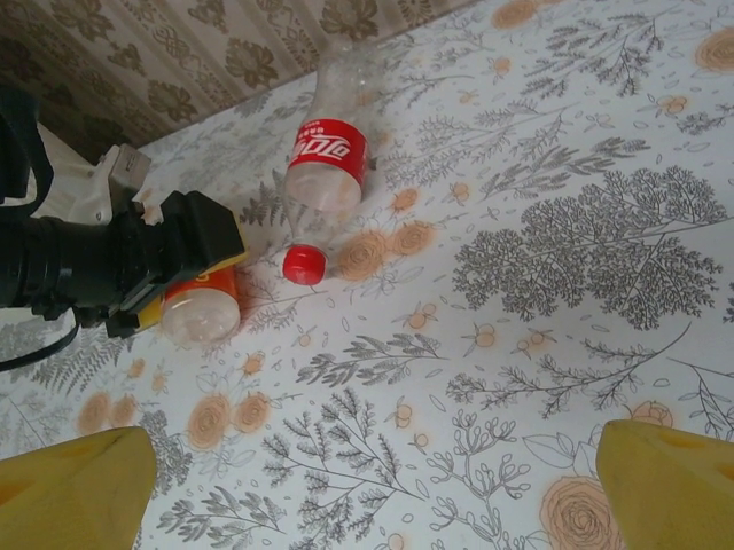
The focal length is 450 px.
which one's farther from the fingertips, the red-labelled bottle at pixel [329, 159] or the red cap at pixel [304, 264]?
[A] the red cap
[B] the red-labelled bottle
B
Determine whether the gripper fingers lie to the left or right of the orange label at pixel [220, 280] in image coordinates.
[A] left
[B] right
B
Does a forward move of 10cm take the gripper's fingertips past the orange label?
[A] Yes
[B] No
B
